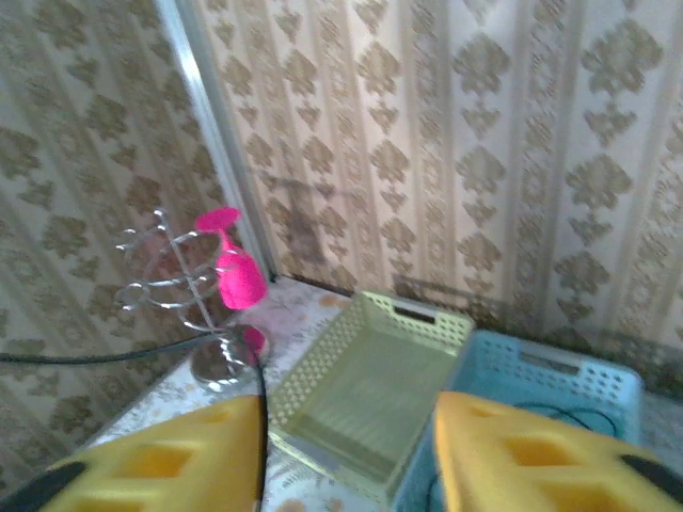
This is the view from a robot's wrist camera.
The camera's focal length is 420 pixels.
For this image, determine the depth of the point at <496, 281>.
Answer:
It's roughly 25.6 inches from the lens.
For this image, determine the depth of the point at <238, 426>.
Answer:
It's roughly 3.2 inches from the lens.
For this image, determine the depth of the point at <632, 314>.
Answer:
It's roughly 21.7 inches from the lens.
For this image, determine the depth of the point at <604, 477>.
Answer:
It's roughly 2.3 inches from the lens.
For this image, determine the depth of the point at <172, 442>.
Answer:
It's roughly 2.8 inches from the lens.
